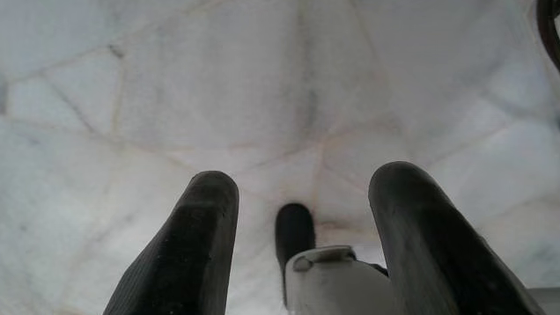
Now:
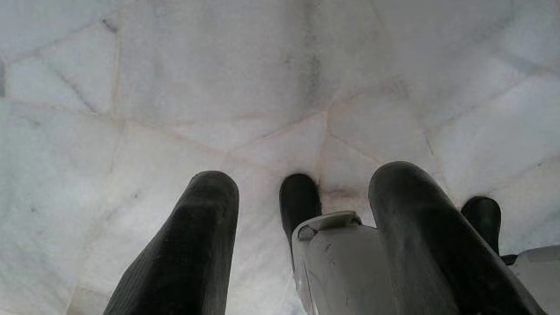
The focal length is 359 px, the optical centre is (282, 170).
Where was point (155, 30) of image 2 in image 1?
[159, 58]
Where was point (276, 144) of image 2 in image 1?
[271, 173]
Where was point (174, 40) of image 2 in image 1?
[178, 68]
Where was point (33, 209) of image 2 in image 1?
[22, 228]
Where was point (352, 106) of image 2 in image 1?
[347, 140]
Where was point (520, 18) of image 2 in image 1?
[507, 65]
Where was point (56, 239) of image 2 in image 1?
[44, 259]
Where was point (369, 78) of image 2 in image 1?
[364, 114]
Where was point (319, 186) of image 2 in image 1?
[313, 216]
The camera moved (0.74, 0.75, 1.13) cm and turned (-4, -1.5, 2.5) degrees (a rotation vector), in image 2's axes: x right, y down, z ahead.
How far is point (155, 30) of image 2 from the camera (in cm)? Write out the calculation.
Same point in image 1: (159, 58)
Lens distortion: small
Corrected for the turn = (159, 58) rotated by (4, 1.5, -2.5) degrees = (161, 36)
Shift in x = 161 - 155 = 6 px, too small to triangulate
Estimated depth ≈ 61.1 cm
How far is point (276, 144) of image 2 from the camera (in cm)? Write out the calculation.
Same point in image 1: (271, 173)
Lens distortion: small
Corrected for the turn = (271, 173) rotated by (4, 1.5, -2.5) degrees = (280, 148)
Shift in x = 280 - 276 = 4 px, too small to triangulate
Estimated depth ≈ 62.2 cm
